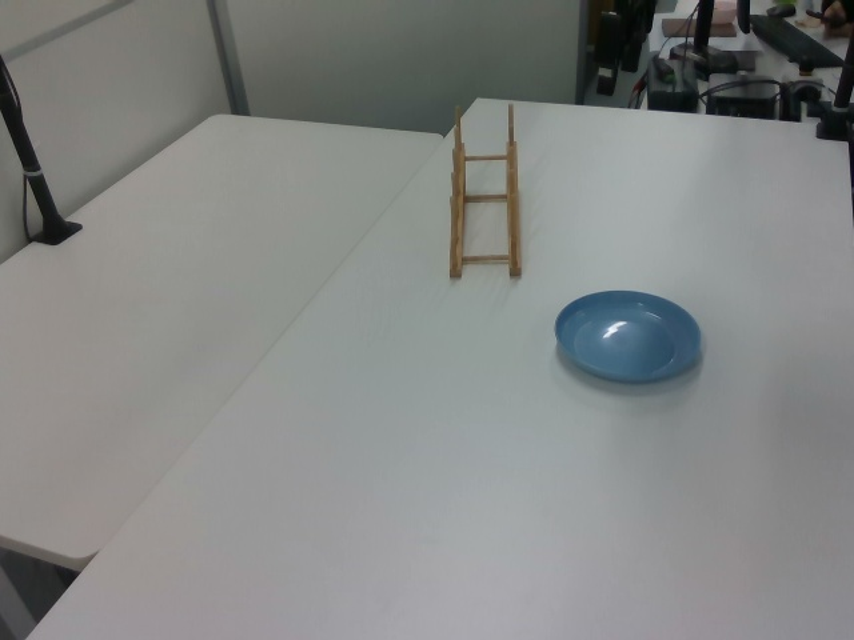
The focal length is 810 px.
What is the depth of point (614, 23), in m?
0.95
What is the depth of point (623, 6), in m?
0.97
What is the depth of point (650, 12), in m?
1.05
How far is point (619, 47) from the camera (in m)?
0.99
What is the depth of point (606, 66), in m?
0.98
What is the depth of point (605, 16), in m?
0.96
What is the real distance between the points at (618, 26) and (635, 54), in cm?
13.1
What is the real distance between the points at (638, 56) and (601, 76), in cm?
10.1
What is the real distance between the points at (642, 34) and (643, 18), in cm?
3.6
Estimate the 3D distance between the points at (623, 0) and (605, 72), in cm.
8.5
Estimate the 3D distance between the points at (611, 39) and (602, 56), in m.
0.02
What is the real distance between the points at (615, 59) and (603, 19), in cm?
4.9
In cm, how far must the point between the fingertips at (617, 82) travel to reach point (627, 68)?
4.4
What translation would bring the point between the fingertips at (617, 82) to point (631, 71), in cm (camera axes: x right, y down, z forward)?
2.6, -2.2, 2.7
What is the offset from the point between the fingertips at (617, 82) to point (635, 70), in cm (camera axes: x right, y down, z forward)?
3.0, -2.3, 2.4
